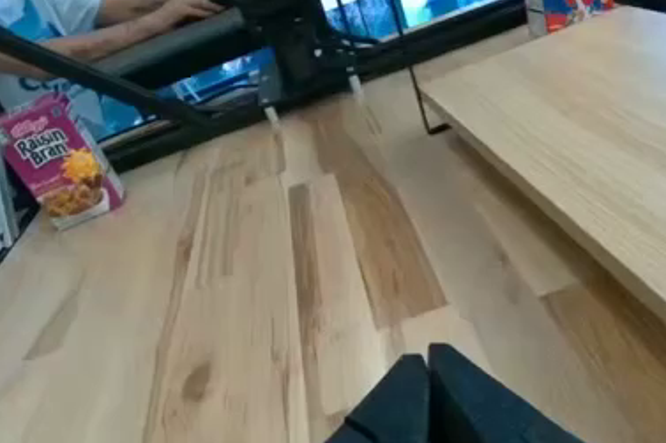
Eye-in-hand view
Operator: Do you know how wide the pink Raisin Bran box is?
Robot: About 0.081 m.
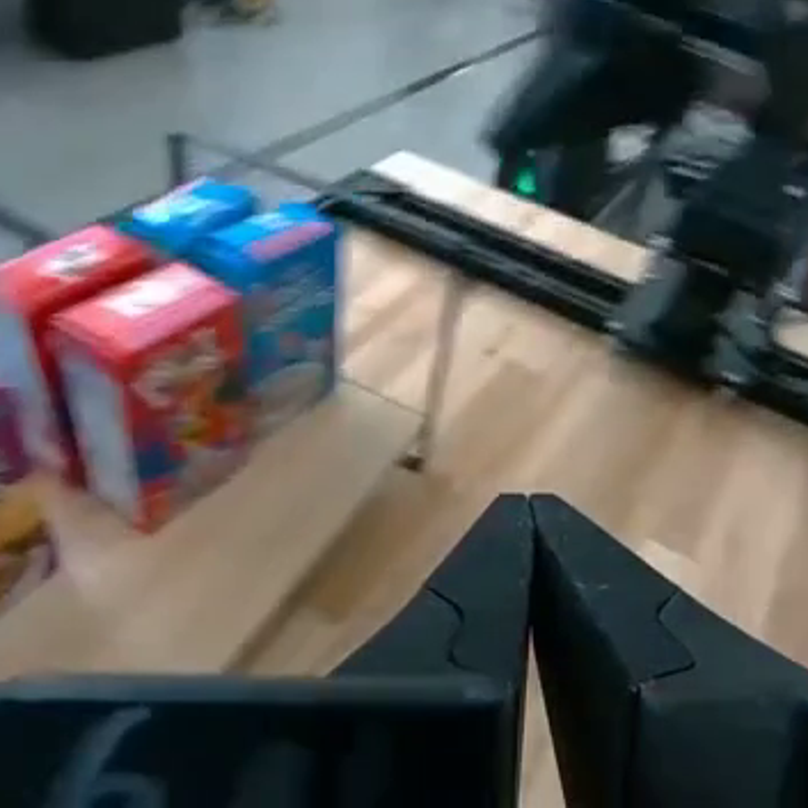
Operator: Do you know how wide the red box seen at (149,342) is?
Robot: About 0.081 m.
